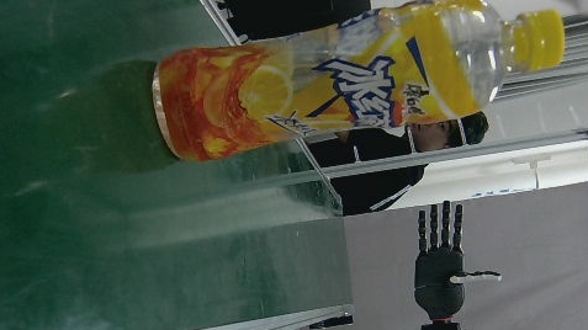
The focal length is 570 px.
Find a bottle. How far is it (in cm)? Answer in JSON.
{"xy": [428, 60], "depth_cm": 29.2}
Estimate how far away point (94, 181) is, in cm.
23.9
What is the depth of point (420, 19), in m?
0.290
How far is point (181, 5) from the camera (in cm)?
39.1
